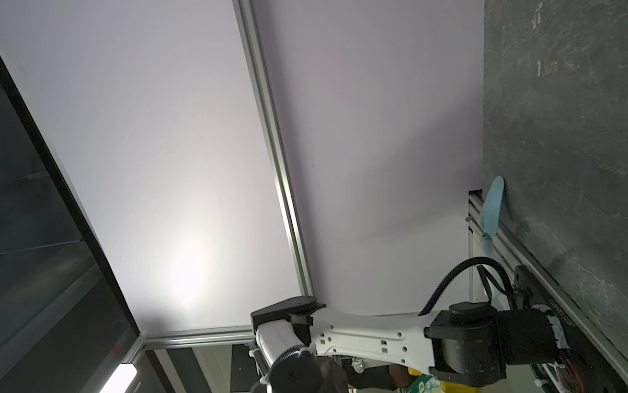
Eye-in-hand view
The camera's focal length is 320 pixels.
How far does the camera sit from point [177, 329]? 909 mm
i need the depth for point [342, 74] 620 mm
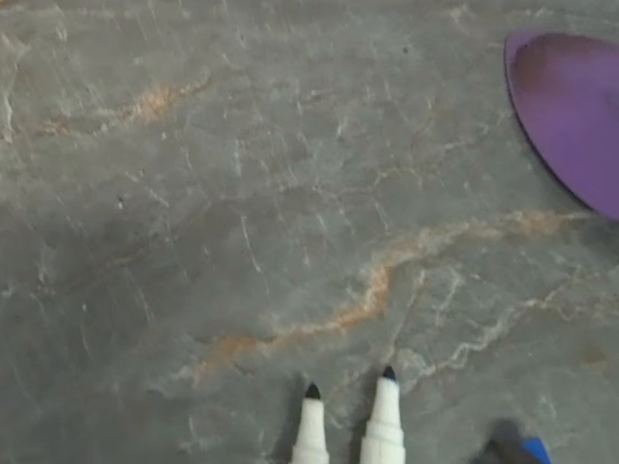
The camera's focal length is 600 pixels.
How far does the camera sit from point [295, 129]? 265 mm
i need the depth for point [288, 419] 227 mm
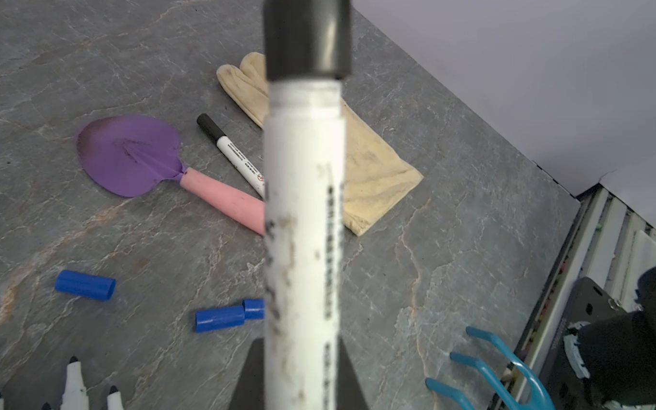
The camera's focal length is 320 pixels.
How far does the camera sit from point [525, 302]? 370 mm
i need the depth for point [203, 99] 341 mm
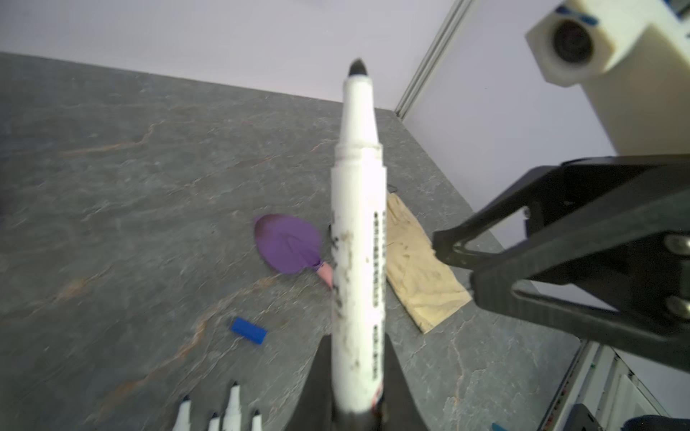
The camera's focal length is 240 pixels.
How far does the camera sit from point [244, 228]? 321 mm
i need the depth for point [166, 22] 398 mm
